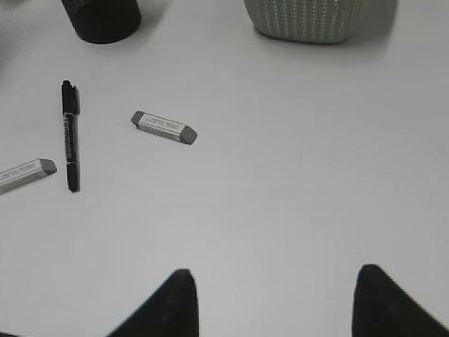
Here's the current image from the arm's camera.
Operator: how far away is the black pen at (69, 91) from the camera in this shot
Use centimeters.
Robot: 47.4 cm
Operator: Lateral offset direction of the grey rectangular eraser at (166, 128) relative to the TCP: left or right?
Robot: left
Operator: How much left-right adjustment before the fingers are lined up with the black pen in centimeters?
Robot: 20.6 cm to the left
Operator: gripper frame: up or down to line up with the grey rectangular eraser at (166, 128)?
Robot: down
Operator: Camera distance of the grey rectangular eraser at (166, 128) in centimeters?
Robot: 44.8 cm
